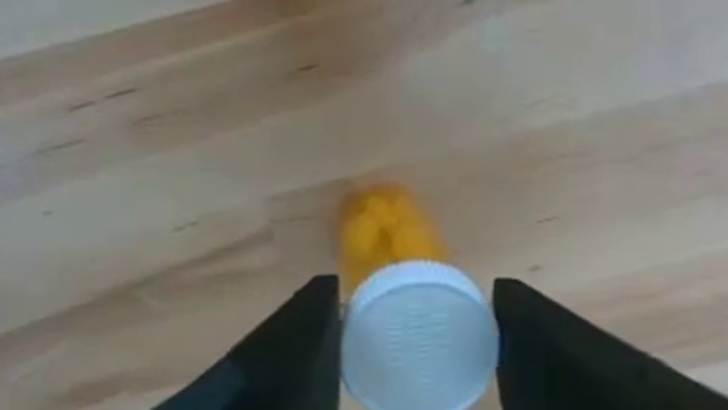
[request] What is the depth value of the spot at [606, 309]? Tell me briefly.
[reply] 0.18 m, roughly.
[request] Checking: how far is the spot at [682, 30] from my camera right now? Tell me briefly.
[reply] The camera is 0.16 m from the spot at [682, 30].
[request] quick q: the spot at [508, 338] farther from cam than the spot at [699, 190]?
[reply] no
